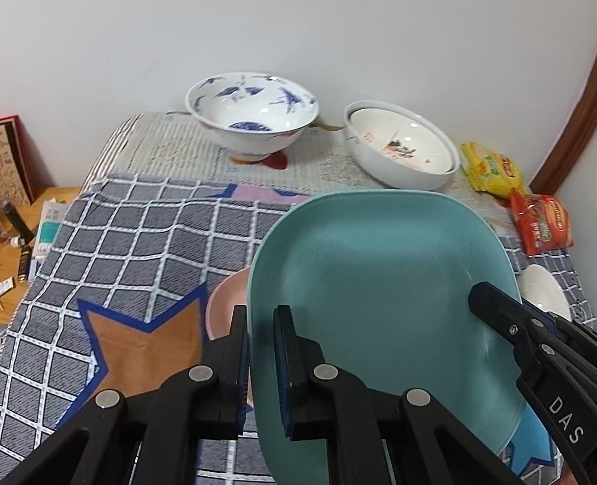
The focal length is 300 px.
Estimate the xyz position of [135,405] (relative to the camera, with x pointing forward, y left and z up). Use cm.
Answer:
(6.4, 4.2, -4.5)

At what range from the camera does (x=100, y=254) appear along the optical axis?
0.267m

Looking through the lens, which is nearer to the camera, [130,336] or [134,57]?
[130,336]

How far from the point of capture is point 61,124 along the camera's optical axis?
1.400 feet

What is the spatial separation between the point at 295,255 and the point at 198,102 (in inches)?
13.22

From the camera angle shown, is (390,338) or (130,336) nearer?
(390,338)

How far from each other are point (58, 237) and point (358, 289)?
326mm

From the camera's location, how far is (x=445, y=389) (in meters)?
0.137

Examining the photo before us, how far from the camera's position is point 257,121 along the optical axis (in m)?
0.447

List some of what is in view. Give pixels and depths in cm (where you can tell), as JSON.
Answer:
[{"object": "large teal plate", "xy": [378, 285], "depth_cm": 15.5}, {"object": "grey checked cloth", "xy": [148, 241], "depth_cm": 28.7}, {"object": "cluttered wooden side table", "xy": [1, 260], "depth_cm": 38.1}, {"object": "pink plate", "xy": [227, 300]}, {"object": "white stacked bowl", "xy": [403, 148], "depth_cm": 49.4}, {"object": "blue-patterned bowl", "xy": [252, 113], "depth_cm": 44.5}]

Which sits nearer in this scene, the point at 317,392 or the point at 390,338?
the point at 317,392

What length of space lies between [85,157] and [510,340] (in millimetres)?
704

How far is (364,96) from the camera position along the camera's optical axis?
478 millimetres

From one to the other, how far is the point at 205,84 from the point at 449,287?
40.9cm

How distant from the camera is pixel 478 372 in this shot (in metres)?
0.135

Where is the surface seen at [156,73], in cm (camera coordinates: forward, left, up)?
(40.3, 22.8, 28.4)

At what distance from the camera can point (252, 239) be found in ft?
1.038

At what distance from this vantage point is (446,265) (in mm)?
160
